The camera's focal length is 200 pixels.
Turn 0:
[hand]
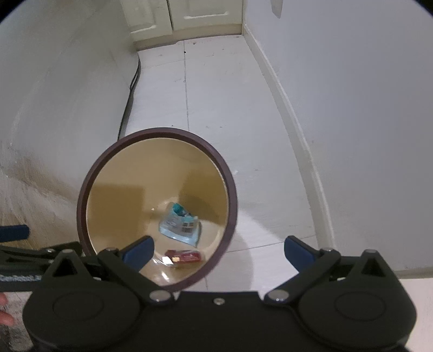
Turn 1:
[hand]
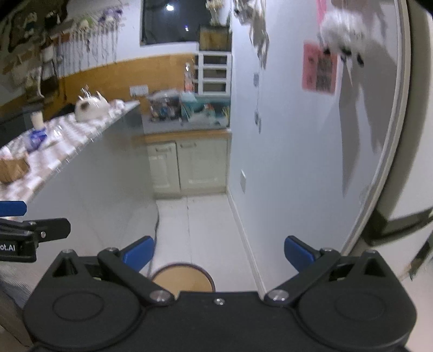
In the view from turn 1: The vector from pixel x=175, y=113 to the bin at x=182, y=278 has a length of 112.8 cm.
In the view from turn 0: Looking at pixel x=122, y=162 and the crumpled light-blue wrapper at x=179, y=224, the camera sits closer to pixel x=122, y=162.
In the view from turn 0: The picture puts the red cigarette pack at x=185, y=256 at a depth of 42.7 cm.
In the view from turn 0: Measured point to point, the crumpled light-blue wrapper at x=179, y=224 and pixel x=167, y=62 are 71.4 cm apart.
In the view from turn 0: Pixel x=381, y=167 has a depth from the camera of 24.9 cm.
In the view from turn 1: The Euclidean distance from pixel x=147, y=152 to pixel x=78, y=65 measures 123.3 cm.
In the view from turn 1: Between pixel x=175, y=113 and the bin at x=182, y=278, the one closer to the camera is the bin at x=182, y=278.
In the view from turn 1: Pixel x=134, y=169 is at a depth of 89.8 cm.
